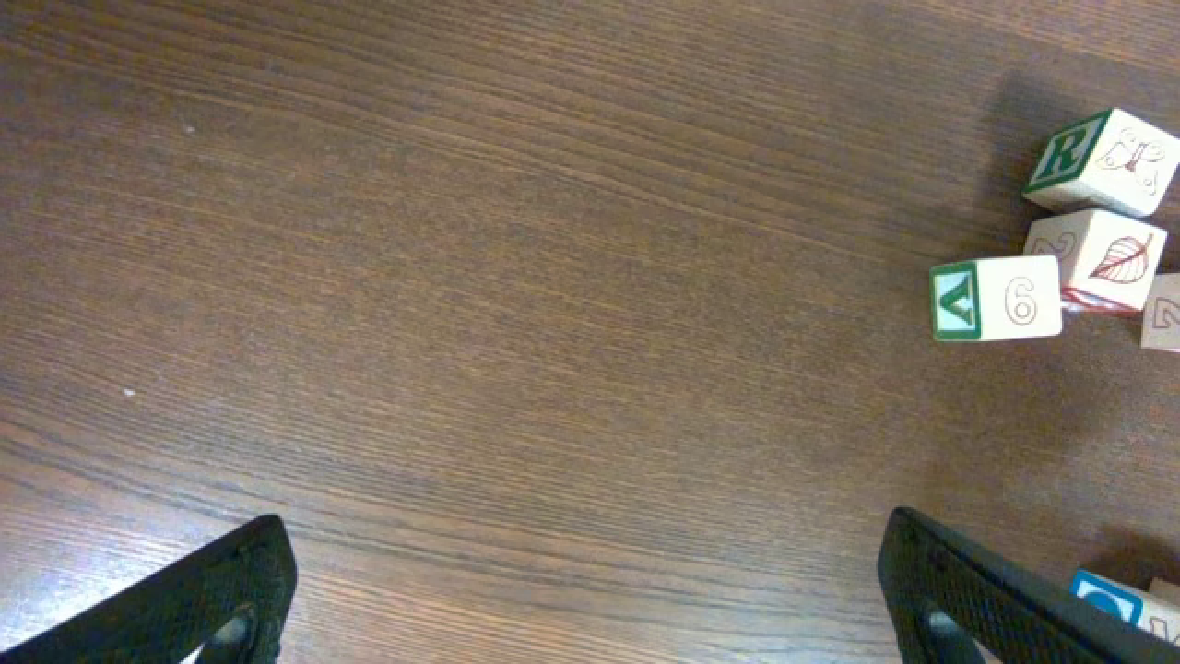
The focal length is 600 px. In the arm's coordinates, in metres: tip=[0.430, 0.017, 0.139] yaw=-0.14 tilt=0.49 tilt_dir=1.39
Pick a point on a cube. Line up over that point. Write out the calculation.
Cube: pixel (996, 301)
Going straight down, the gripper lands at: (582, 429)
Gap right in the image ≈ 0.151 m
Gap up in the image ≈ 0.051 m
Image right, in the arm's axes = (cos(yaw), sin(yaw)) = (cos(-0.14), sin(-0.14)) = (0.990, -0.140)
Image up, in the arm's axes = (-sin(yaw), cos(yaw)) = (0.140, 0.990)
Move = gap right · image right + gap up · image up = 0.151 · (0.990, -0.140) + 0.051 · (0.140, 0.990) = (0.157, 0.029) m
New position = tip + move = (0.430, 0.017) + (0.157, 0.029) = (0.587, 0.046) m
Length of the move = √(0.157² + 0.029²) = 0.160 m
Lined up already (within 0.02 m)? 0.160 ≥ 0.02, so no
